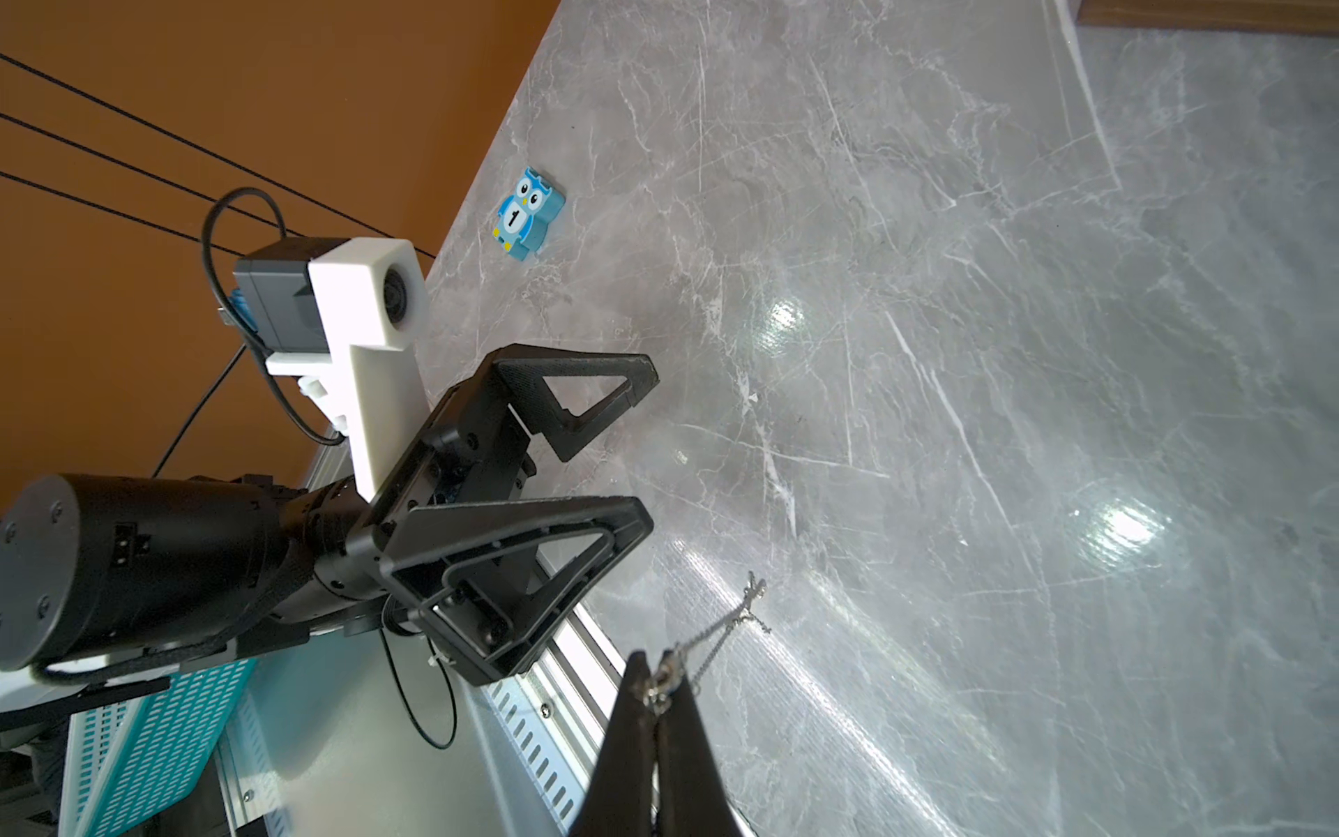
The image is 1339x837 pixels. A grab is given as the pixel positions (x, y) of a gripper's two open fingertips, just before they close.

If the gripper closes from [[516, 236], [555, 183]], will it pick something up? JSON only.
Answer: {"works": false, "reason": "finger_hits_object"}

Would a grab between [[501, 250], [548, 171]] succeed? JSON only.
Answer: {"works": true}

